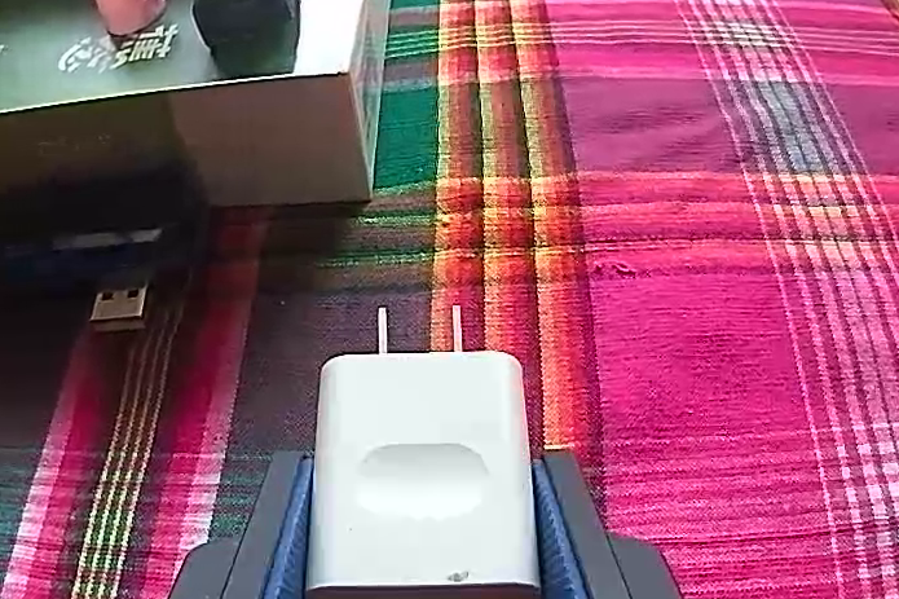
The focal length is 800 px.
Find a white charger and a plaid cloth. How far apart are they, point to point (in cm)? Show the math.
White charger: pixel (422, 488), depth ≈ 11.1 cm
Plaid cloth: pixel (807, 183), depth ≈ 16.6 cm
Difference across the image ≈ 10.3 cm
Depth difference = 16.6 − 11.1 = 5.5 cm
Straight-line distance = √(difference across the image² + depth difference²) = √(10.3² + 5.5²) = 11.7 cm
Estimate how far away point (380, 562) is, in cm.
10.4
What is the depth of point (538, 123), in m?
0.187
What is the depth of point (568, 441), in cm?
13.5
